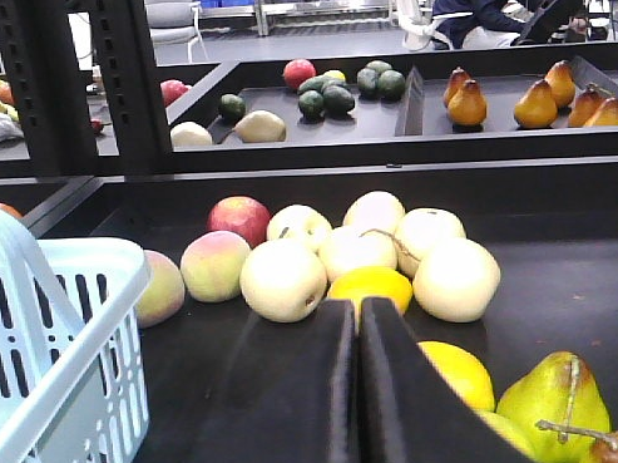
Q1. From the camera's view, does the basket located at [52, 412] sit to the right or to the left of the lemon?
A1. left

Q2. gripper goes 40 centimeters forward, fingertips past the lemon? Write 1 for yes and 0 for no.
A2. 1

